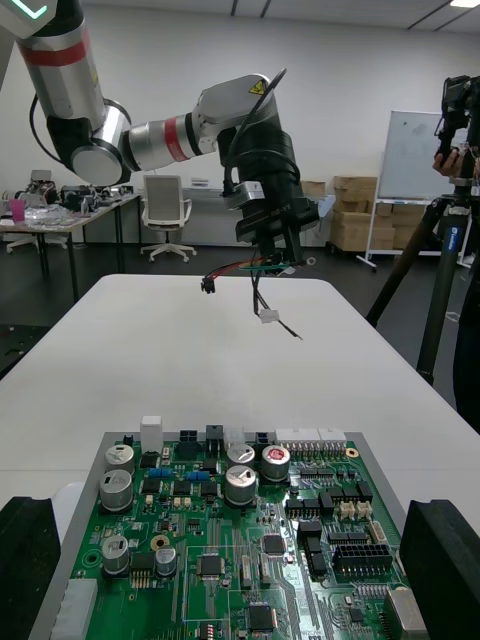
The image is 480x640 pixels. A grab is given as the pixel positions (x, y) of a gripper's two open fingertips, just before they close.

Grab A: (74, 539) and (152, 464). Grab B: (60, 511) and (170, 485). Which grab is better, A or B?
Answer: B

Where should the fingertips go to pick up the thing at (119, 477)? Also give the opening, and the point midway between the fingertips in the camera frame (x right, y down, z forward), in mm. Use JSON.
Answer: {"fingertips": [[84, 496], [150, 497]], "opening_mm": 37, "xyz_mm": [-67, 100, 223]}

